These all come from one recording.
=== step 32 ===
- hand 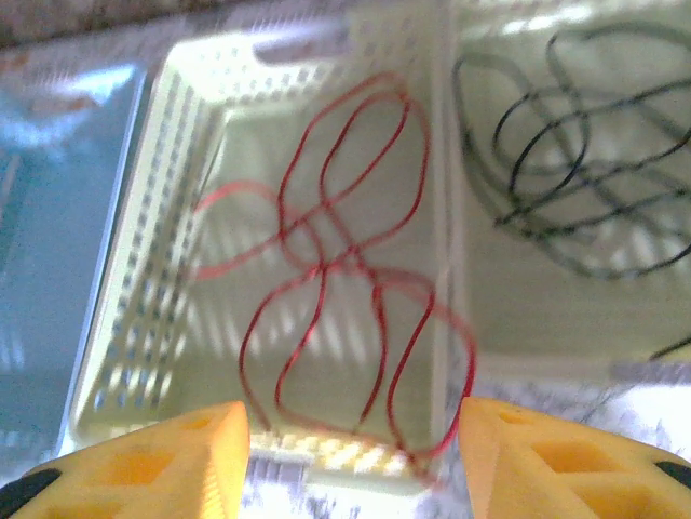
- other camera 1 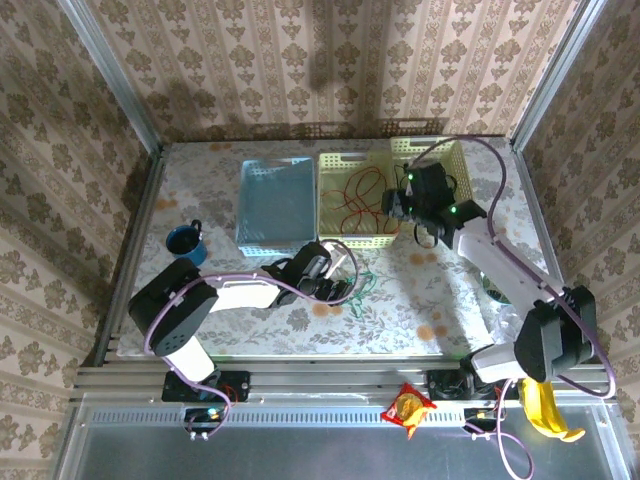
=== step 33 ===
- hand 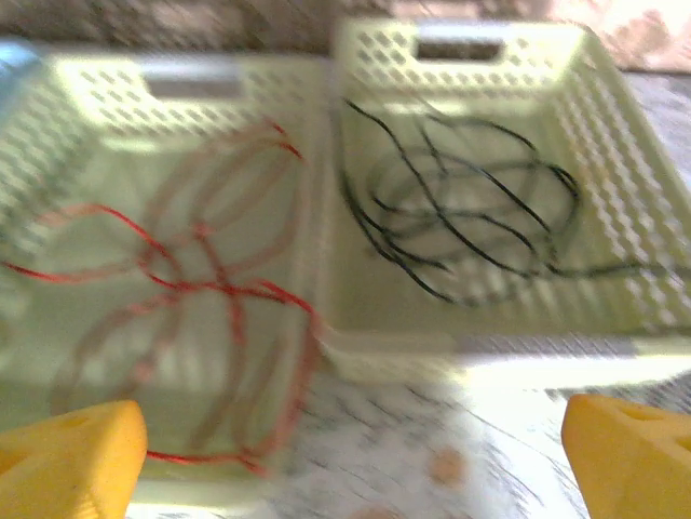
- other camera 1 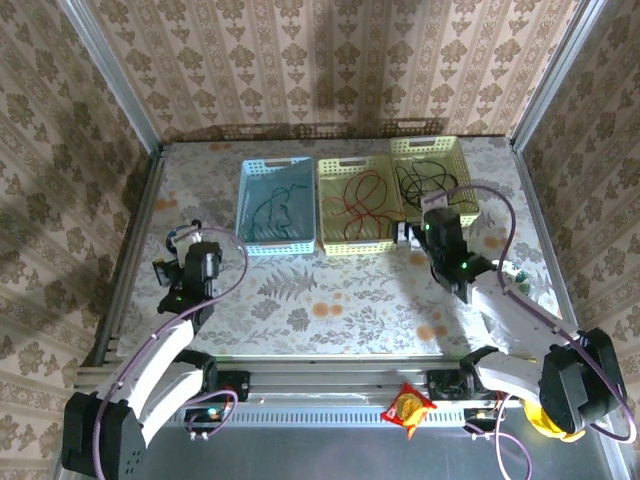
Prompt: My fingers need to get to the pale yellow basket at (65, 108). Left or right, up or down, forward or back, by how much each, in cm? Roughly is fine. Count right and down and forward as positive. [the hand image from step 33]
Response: (-22, -4, 28)

